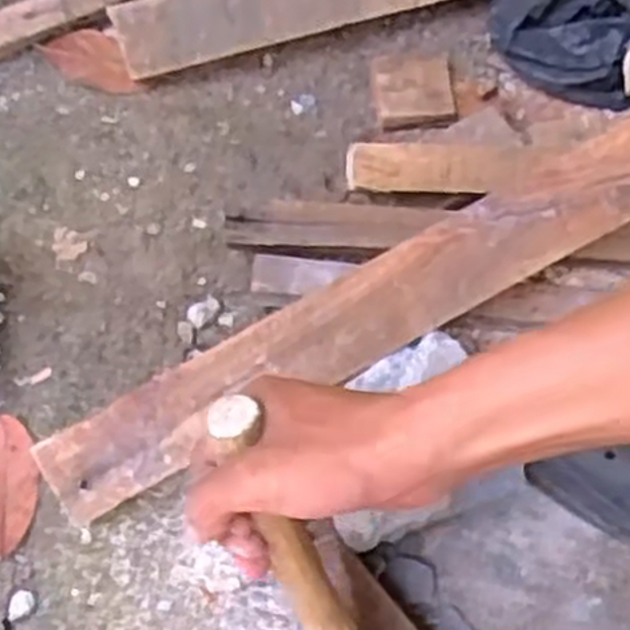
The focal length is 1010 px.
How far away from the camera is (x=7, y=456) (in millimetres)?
706

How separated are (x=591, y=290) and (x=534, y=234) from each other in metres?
0.101

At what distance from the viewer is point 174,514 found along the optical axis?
677mm

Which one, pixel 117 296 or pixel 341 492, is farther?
pixel 117 296

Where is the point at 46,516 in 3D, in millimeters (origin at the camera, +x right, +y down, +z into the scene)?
(-185, 140, 687)

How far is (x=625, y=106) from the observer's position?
82.5cm

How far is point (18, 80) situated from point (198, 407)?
33.3 cm

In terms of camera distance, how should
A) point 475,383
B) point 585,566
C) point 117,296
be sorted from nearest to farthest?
point 475,383 < point 585,566 < point 117,296

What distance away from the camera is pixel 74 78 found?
0.814m

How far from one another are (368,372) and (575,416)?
28.7 centimetres

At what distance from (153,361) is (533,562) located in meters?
0.302

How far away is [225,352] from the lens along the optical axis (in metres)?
0.652

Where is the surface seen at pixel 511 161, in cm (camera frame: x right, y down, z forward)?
(13.4, -10.3, 69.6)

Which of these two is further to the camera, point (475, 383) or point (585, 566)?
point (585, 566)

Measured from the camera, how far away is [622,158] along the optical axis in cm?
66.5

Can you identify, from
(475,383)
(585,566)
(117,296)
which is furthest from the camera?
(117,296)

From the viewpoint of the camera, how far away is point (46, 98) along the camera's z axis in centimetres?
80.8

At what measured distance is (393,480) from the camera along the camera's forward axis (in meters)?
0.401

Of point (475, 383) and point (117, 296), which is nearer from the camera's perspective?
point (475, 383)

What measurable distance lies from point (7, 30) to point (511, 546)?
0.545 m

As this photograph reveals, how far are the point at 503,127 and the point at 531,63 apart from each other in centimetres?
6.8

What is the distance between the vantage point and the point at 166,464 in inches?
25.59

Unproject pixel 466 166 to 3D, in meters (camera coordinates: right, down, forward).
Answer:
(0.103, -0.099, 0.696)
